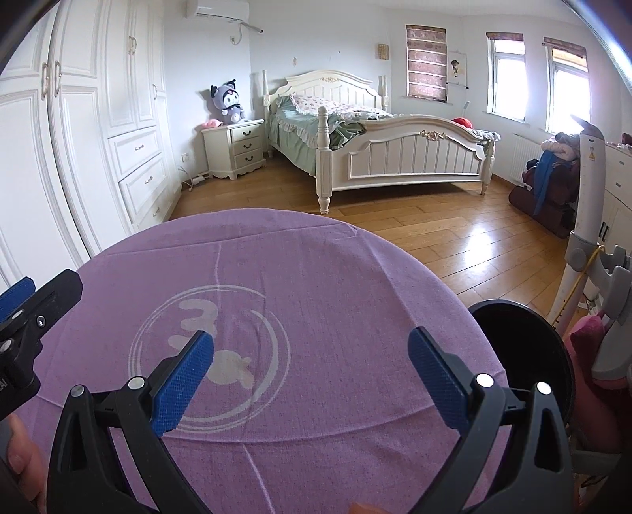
- the surface at (x=379, y=110) depth (m): 2.966
- the surface at (x=175, y=271) depth (m): 0.265
- the surface at (x=486, y=182) depth (m): 1.955
- the surface at (x=278, y=280) depth (m): 0.248
- the surface at (x=288, y=394) depth (m): 0.155
- the surface at (x=352, y=257) depth (m): 0.267
- direct distance the surface at (x=352, y=257)–the surface at (x=327, y=84) (m): 3.594
- camera depth of the surface at (x=327, y=84) (m): 2.773
